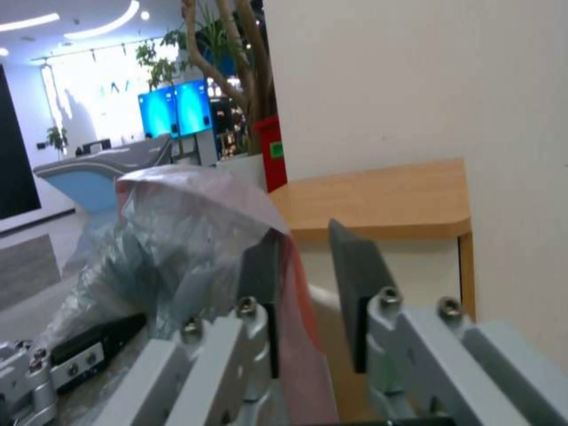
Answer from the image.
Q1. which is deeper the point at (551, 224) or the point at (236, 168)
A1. the point at (236, 168)

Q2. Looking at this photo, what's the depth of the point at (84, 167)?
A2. 4.737 metres

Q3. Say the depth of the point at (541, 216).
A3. 0.562 metres

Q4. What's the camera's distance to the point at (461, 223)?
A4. 0.306 metres

